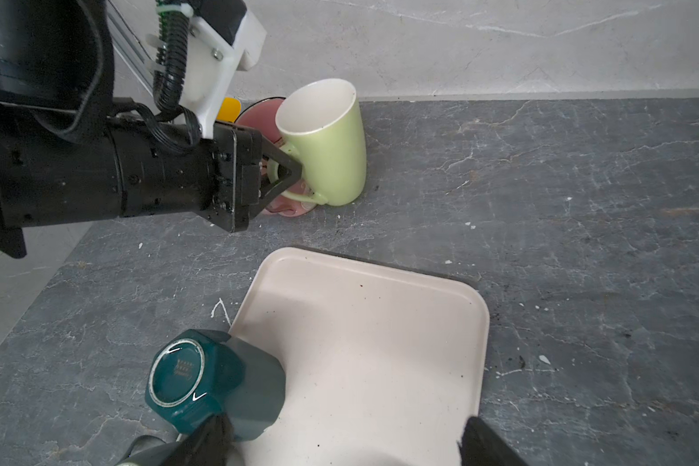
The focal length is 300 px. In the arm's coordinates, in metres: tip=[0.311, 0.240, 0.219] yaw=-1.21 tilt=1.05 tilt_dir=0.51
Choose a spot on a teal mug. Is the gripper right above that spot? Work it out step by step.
Teal mug: at (212, 378)
Where the gripper would land: (398, 448)
Error right in the image ≈ -0.124 m
Error up in the image ≈ 0.042 m
Image right, in the arm's axes = (cos(yaw), sin(yaw)) = (cos(-1.21), sin(-1.21)) = (0.353, -0.936)
Image up, in the arm's axes = (-sin(yaw), cos(yaw)) = (0.936, 0.353)
Move = error right × image right + error up × image up = -0.124 × (0.353, -0.936) + 0.042 × (0.936, 0.353) = (-0.004, 0.131) m
New position = tip + move = (0.311, 0.240) + (-0.004, 0.131) = (0.307, 0.371) m
Distance to move = √((-0.004)² + 0.131²) = 0.131 m
Lined up (within 0.02 m)? 0.131 ≥ 0.02, so no
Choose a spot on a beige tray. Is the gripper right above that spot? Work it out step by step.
Beige tray: at (374, 336)
Where the gripper would land: (398, 448)
Error right in the image ≈ -0.014 m
Error up in the image ≈ 0.095 m
Image right, in the arm's axes = (cos(yaw), sin(yaw)) = (cos(-1.21), sin(-1.21)) = (0.353, -0.936)
Image up, in the arm's axes = (-sin(yaw), cos(yaw)) = (0.936, 0.353)
Move = error right × image right + error up × image up = -0.014 × (0.353, -0.936) + 0.095 × (0.936, 0.353) = (0.084, 0.047) m
New position = tip + move = (0.311, 0.240) + (0.084, 0.047) = (0.395, 0.287) m
Distance to move = √(0.084² + 0.047²) = 0.096 m
Lined up (within 0.02 m)? 0.096 ≥ 0.02, so no
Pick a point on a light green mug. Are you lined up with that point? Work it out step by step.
Light green mug: at (330, 143)
Where the gripper would land: (398, 448)
Error right in the image ≈ -0.027 m
Error up in the image ≈ 0.225 m
Image right, in the arm's axes = (cos(yaw), sin(yaw)) = (cos(-1.21), sin(-1.21)) = (0.353, -0.936)
Image up, in the arm's axes = (-sin(yaw), cos(yaw)) = (0.936, 0.353)
Move = error right × image right + error up × image up = -0.027 × (0.353, -0.936) + 0.225 × (0.936, 0.353) = (0.201, 0.105) m
New position = tip + move = (0.311, 0.240) + (0.201, 0.105) = (0.512, 0.345) m
Distance to move = √(0.201² + 0.105²) = 0.227 m
Lined up (within 0.02 m)? 0.227 ≥ 0.02, so no
